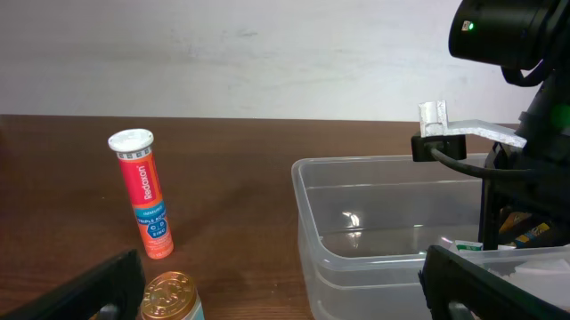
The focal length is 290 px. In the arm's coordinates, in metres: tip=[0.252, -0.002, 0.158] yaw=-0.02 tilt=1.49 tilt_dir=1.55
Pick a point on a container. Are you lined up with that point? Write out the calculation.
Container: at (129, 141)
Spot straight below the gripper: below the picture
Error right in the picture ~ -0.128 m
Error up in the picture ~ 0.147 m
Picture right, in the arm's axes = (cos(yaw), sin(yaw)) = (cos(-0.02), sin(-0.02)) = (1.000, -0.020)
Picture up, in the arm's axes = (-sin(yaw), cos(yaw)) = (0.020, 1.000)
Move = error right * picture right + error up * picture up = -0.128 * (1.000, -0.020) + 0.147 * (0.020, 1.000) = (-0.125, 0.150) m
Target = tip + move = (0.252, -0.002) + (-0.125, 0.150) = (0.127, 0.148) m
Length of the move = sqrt((-0.125)**2 + 0.150**2) = 0.195 m
Lined up (within 0.02 m)? 0.195 >= 0.02, so no
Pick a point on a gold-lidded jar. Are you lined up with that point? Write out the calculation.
Gold-lidded jar: at (171, 302)
Spot straight below the gripper: below the picture
Error right in the picture ~ -0.077 m
Error up in the picture ~ 0.060 m
Picture right, in the arm's axes = (cos(yaw), sin(yaw)) = (cos(-0.02), sin(-0.02)) = (1.000, -0.020)
Picture up, in the arm's axes = (-sin(yaw), cos(yaw)) = (0.020, 1.000)
Move = error right * picture right + error up * picture up = -0.077 * (1.000, -0.020) + 0.060 * (0.020, 1.000) = (-0.076, 0.062) m
Target = tip + move = (0.252, -0.002) + (-0.076, 0.062) = (0.176, 0.060) m
Length of the move = sqrt((-0.076)**2 + 0.062**2) = 0.098 m
Lined up (within 0.02 m)? 0.098 >= 0.02, so no
